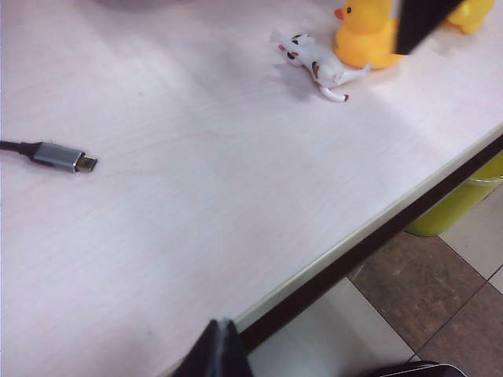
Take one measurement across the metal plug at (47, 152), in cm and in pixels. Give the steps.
Physical size ≈ 1.1 cm
Edge pixels: (45, 164), (50, 143)
Size in pixels = √((50 - 45)² + (164 - 143)²) = 22 px
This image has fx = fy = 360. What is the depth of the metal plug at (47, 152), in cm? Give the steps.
Distance = focal length · physical size / size in pixels = 360 · 1.1 / 22 = 18.0 cm
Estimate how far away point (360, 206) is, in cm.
17.4
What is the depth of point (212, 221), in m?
0.166
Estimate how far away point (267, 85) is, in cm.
22.2
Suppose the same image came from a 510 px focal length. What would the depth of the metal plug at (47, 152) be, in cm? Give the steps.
Distance = focal length · physical size / size in pixels = 510 · 1.1 / 22 = 25.5 cm
